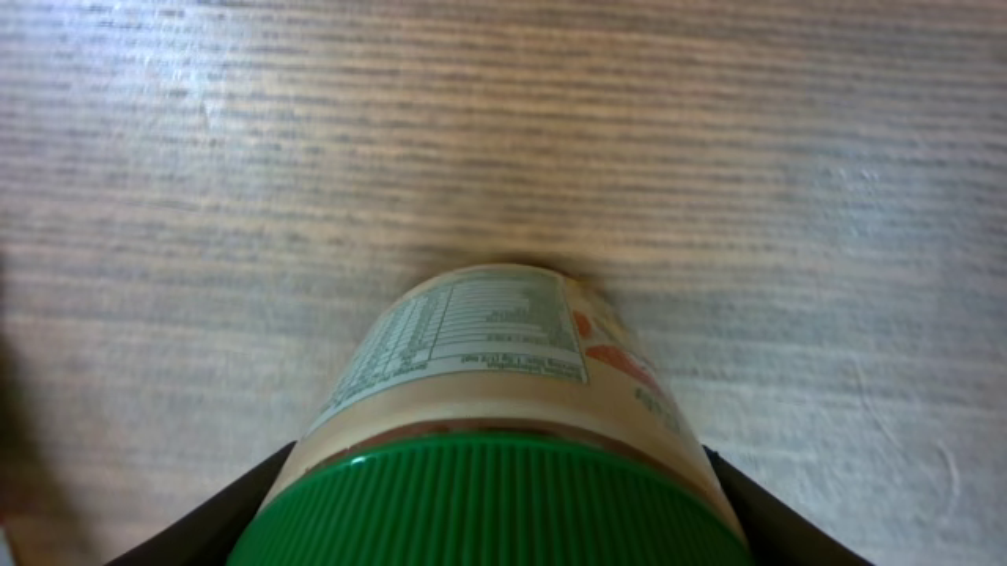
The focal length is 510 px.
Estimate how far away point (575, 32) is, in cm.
9.6
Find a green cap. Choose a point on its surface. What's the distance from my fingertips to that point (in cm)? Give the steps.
Where the fingertips would meet: pixel (497, 469), depth: about 9.5 cm
Green cap: pixel (460, 497), depth: about 5.2 cm
Forward = object depth - fingertip depth = 5.2 - 9.5 = -4.3 cm
Right of the fingertips: about -0.4 cm
Down from the fingertips: about -1.3 cm
Distance = sqrt(forward^2 + right^2 + down^2) = sqrt((-4.3)^2 + (-0.4)^2 + (-1.3)^2) = 4.5 cm
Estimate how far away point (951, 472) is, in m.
0.127
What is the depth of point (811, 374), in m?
0.119
